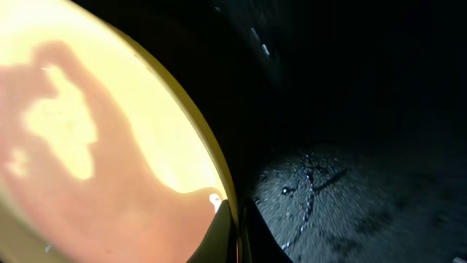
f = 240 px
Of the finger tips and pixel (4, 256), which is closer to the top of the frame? the finger tips
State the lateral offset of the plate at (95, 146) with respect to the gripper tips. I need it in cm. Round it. 7 centimetres left
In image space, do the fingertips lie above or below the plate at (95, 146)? below
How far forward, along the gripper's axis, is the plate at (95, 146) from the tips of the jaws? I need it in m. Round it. 0.04 metres
